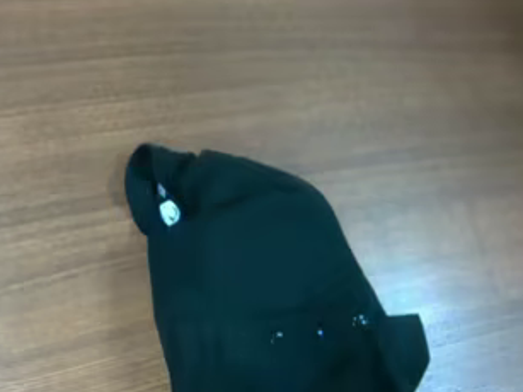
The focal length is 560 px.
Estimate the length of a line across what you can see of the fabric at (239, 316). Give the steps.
True span ≈ 16.3 cm
Edge pixels: (158, 334), (372, 288)
Span in the image = √((372 − 158)² + (334 − 288)²) = 219 px
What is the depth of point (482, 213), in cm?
53.4
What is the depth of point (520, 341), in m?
0.499
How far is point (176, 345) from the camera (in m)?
0.381
